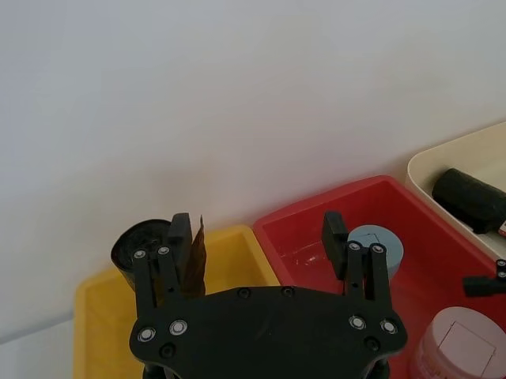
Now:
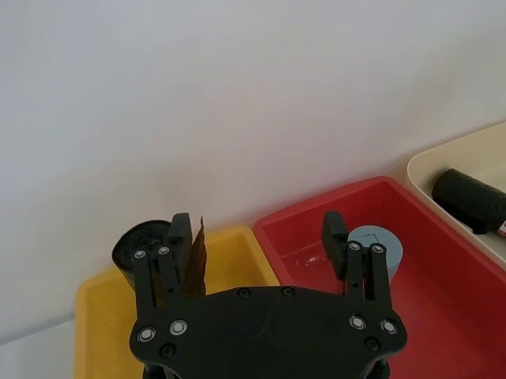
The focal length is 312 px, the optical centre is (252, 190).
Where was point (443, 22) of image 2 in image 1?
[444, 21]
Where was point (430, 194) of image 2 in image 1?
[430, 194]
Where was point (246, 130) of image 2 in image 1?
[246, 129]
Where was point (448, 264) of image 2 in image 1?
[449, 264]
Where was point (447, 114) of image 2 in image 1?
[447, 113]
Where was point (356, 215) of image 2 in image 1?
[356, 215]
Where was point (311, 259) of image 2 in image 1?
[311, 258]
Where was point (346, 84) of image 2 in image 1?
[347, 83]
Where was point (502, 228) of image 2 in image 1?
[502, 228]
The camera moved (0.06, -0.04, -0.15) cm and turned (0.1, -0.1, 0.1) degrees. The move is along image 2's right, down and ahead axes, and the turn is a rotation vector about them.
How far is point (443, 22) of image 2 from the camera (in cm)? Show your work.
Same point in image 1: (444, 21)
Lens distortion: small
Corrected for the turn = (444, 21) rotated by (-0.1, 0.1, -0.1) degrees = (444, 21)
Disparity in x = 444 − 443 = 1 px, too small to triangulate
Depth ≈ 32.2 cm
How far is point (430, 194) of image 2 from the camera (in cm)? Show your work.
Same point in image 1: (430, 194)
Lens distortion: small
Corrected for the turn = (430, 194) rotated by (-0.1, 0.1, -0.1) degrees = (431, 194)
Disparity in x = 431 − 430 = 1 px, too small to triangulate
Depth ≈ 45.1 cm
